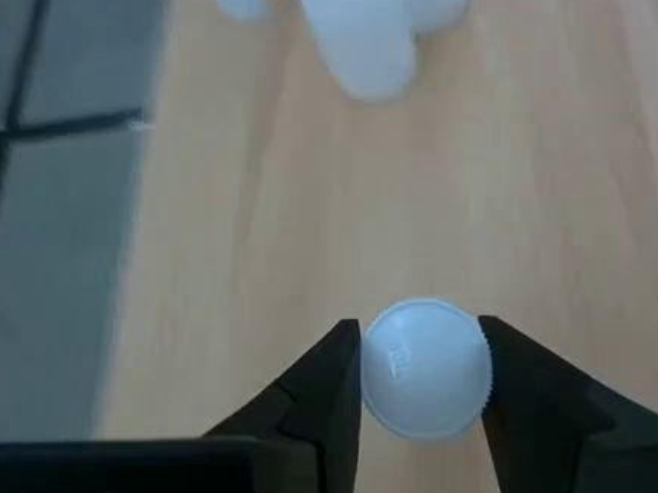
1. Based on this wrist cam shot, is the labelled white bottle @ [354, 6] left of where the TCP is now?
Yes
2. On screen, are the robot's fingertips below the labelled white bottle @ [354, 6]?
Yes
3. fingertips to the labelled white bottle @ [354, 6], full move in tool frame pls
Left 1.5 cm, then up 7.7 cm, then forward 8.1 cm
